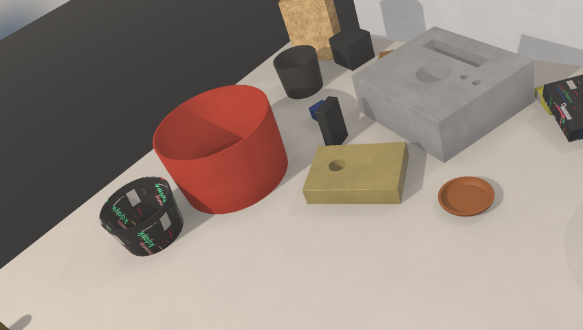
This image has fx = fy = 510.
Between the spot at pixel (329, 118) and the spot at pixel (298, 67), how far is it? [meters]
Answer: about 0.164 m
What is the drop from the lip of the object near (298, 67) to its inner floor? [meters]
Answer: about 0.059 m
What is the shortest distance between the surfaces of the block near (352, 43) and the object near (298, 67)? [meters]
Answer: about 0.044 m
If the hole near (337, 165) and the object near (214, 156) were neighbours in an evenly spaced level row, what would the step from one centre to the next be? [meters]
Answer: about 0.174 m
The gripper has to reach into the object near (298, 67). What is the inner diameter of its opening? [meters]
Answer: about 0.075 m
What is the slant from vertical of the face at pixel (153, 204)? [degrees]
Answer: about 8°
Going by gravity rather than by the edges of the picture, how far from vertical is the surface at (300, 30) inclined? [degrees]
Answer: about 0°
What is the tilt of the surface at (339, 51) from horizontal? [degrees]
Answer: about 90°
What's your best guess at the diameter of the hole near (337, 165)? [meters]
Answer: about 0.024 m
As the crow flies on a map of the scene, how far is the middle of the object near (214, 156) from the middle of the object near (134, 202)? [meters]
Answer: about 0.148 m
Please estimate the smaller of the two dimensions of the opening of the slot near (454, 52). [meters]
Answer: about 0.023 m
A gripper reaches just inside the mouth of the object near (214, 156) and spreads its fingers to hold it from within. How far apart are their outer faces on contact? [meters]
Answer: about 0.169 m
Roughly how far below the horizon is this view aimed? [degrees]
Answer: about 38°
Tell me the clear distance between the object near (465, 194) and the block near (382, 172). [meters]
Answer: about 0.046 m
